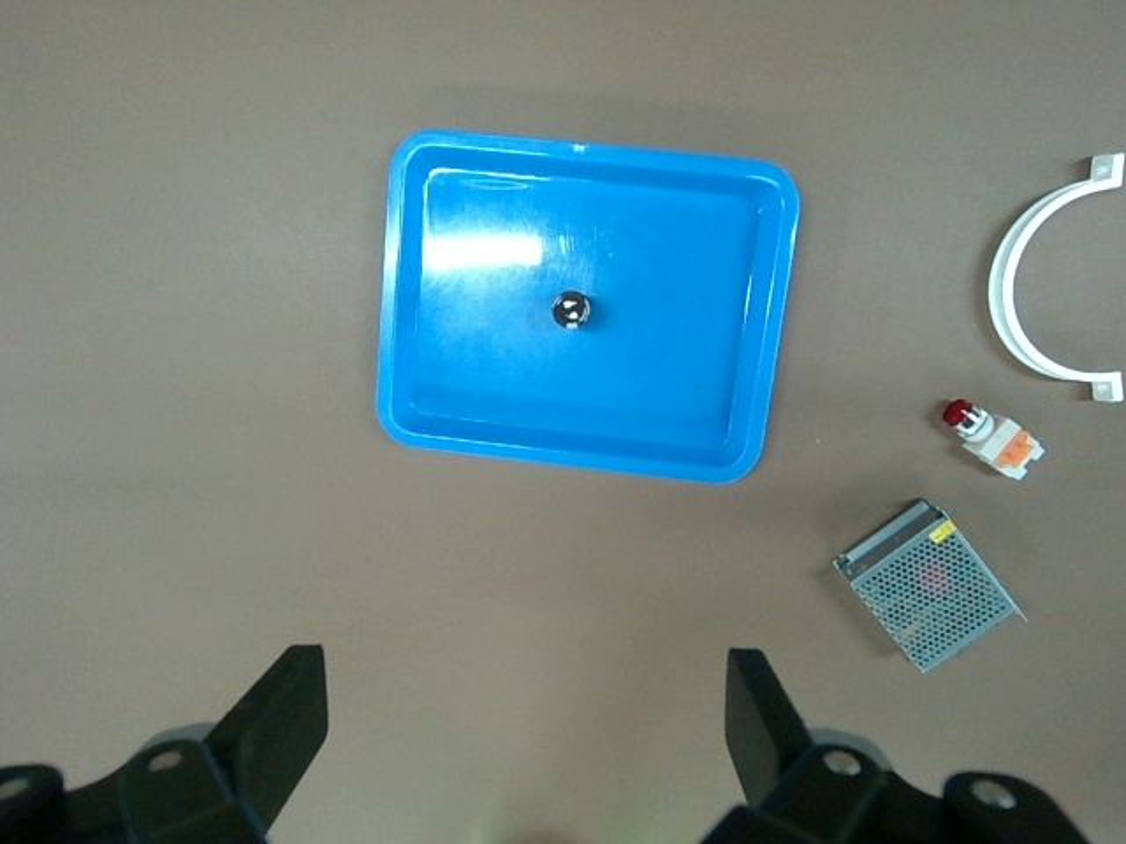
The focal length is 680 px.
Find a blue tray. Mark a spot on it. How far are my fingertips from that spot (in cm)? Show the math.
Where the fingertips would meet: pixel (525, 687), depth ≈ 16.4 cm
Blue tray: pixel (407, 282), depth ≈ 58.6 cm
Forward = object depth − fingertip depth = 58.6 − 16.4 = 42.2 cm
Right of the fingertips ≈ -12.8 cm
Down from the fingertips ≈ -18.9 cm
Distance = √(forward² + right² + down²) = √(42.2² + (-12.8)² + (-18.9)²) = 48.0 cm
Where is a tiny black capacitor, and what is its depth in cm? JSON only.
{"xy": [574, 312], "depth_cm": 54.4}
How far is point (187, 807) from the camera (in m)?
0.09
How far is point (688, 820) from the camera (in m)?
0.68
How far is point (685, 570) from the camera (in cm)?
63.0
